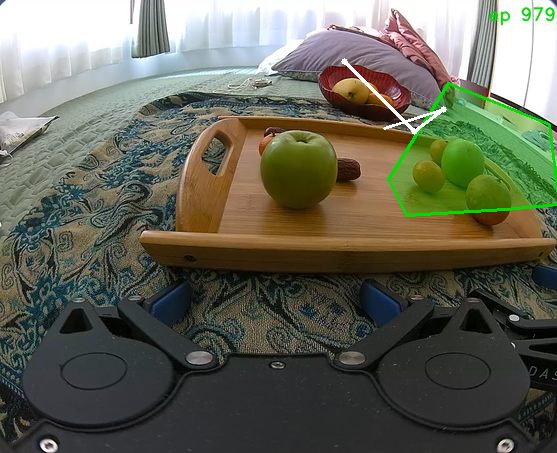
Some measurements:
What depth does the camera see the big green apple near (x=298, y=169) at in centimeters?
17cm
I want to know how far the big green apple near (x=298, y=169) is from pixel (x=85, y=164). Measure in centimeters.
28cm
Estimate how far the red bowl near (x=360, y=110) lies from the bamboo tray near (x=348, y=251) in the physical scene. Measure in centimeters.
42cm
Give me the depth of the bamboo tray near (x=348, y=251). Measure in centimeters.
14cm
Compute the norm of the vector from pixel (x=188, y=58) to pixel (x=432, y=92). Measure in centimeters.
148cm
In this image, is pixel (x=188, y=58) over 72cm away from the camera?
yes
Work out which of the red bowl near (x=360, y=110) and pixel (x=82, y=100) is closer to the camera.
the red bowl near (x=360, y=110)
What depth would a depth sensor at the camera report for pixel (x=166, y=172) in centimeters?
25cm
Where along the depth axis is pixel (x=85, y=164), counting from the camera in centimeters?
26cm
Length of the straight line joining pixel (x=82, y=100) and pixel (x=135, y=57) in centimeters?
64cm
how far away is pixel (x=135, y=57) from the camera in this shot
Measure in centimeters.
123cm
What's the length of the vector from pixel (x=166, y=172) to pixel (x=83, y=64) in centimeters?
125cm
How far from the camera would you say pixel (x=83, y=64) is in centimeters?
84cm
